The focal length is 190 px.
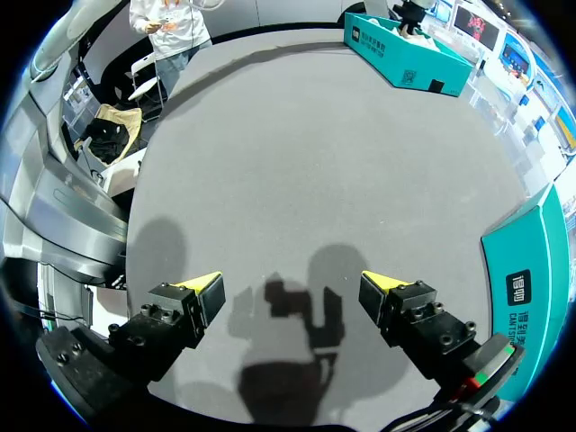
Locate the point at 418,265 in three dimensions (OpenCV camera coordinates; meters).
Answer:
(0.169, 0.078, 0.205)

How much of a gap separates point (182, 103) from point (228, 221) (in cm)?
38.6

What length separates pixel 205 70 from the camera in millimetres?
464

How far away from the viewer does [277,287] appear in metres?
0.212

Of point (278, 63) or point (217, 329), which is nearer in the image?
point (217, 329)

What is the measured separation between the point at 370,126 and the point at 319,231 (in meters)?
0.219

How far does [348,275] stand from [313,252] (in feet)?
0.171

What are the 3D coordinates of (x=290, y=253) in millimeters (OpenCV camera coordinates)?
(-3, 56, 228)

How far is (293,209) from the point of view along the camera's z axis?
250 mm

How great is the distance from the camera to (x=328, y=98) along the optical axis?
343 millimetres

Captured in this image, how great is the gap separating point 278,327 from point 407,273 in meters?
0.174

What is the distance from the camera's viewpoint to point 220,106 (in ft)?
1.174

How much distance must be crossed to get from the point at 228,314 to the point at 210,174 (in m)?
0.211

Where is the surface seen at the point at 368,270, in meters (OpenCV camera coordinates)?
(0.093, 0.077, 0.211)

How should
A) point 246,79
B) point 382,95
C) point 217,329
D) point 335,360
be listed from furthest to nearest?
point 246,79, point 382,95, point 217,329, point 335,360

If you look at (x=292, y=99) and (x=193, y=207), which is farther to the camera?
(x=292, y=99)

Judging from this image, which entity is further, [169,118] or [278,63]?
[278,63]

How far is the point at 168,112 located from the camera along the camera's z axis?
381 mm

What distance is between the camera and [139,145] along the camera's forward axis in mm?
1246

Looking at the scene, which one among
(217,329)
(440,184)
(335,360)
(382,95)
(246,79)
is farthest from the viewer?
(246,79)

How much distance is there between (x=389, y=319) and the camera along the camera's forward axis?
2.61 inches

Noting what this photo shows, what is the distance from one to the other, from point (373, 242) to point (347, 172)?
10.8 centimetres

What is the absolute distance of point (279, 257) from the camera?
8.91 inches
